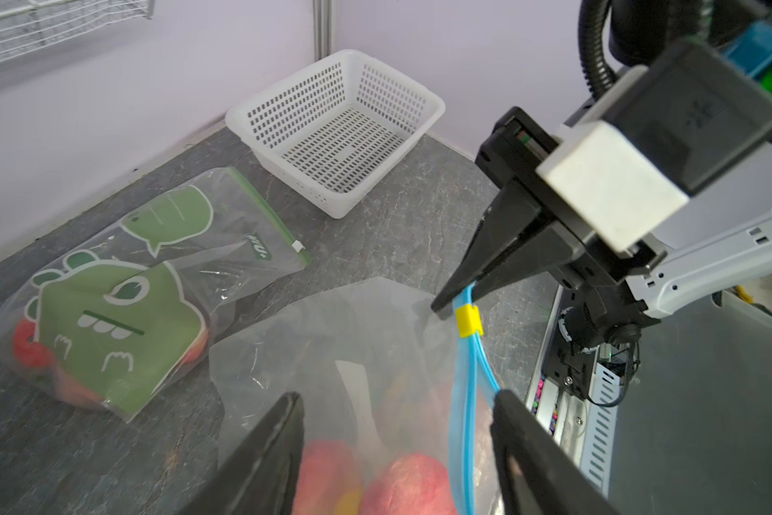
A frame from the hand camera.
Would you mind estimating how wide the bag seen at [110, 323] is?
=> Around 18.9 cm
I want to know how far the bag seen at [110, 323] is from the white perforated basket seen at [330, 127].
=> Around 50.0 cm
